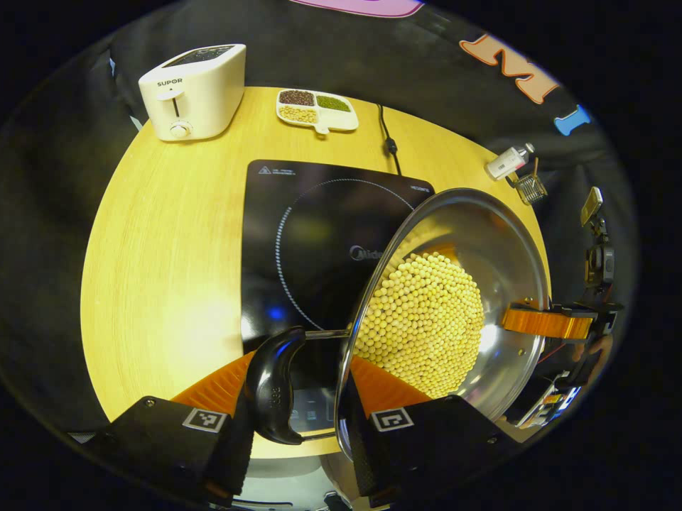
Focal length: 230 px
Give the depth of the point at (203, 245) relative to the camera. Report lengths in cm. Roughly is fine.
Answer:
23 cm.
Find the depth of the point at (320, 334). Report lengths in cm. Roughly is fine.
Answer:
12 cm.
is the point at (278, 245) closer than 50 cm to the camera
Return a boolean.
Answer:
True
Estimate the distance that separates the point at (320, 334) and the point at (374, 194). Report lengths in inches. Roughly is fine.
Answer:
8 in.
